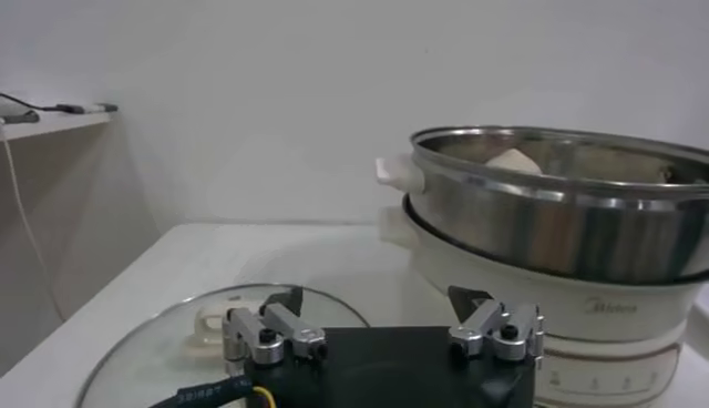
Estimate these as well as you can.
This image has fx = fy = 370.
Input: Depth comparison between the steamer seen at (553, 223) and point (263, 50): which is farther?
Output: Point (263, 50), it's more distant.
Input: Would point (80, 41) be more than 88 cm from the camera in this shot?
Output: No
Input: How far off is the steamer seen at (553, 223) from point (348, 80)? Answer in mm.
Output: Just about 472 mm.
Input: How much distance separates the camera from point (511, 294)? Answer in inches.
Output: Maybe 11.6 in.
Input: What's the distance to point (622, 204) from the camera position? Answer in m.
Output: Maybe 0.240 m.
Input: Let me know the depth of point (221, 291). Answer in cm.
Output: The depth is 49.1 cm.
